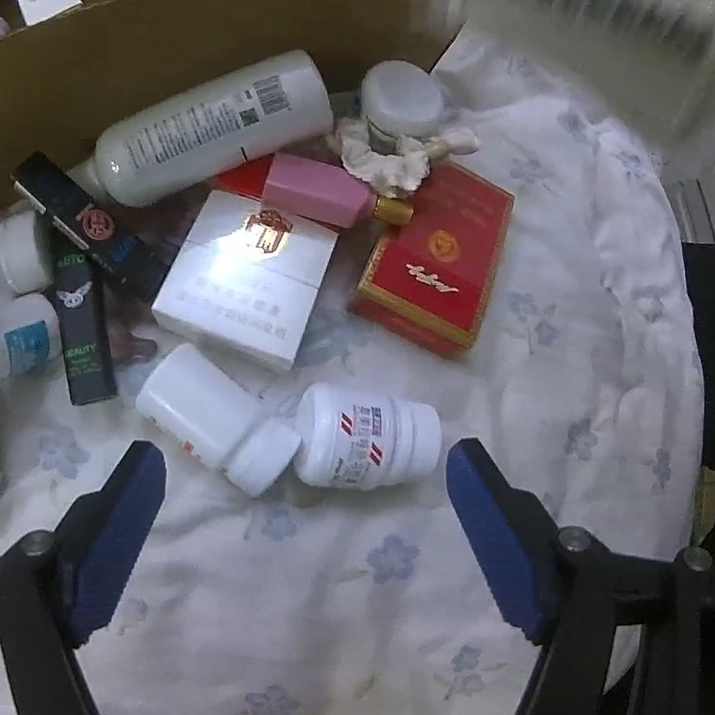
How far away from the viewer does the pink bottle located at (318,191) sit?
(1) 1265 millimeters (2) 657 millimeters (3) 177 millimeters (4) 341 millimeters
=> (3)
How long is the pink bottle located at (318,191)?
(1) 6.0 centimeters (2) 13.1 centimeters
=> (1)
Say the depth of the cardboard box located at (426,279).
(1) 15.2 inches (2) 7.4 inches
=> (2)
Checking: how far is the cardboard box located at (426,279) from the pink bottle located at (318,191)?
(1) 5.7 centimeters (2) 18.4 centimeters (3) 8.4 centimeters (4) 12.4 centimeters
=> (1)
